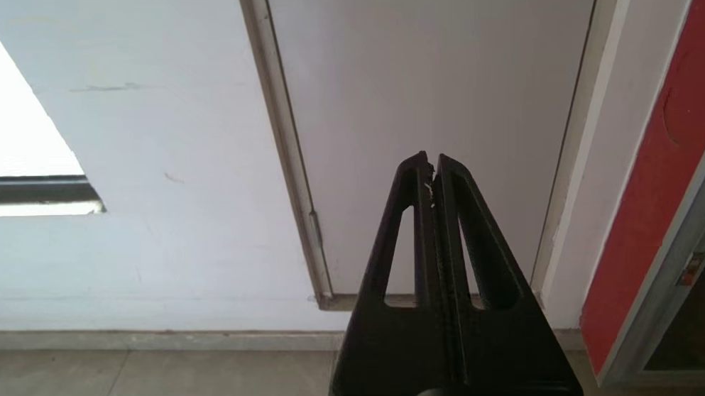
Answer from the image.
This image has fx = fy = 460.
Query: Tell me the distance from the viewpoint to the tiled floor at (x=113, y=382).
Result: It's about 137 centimetres away.
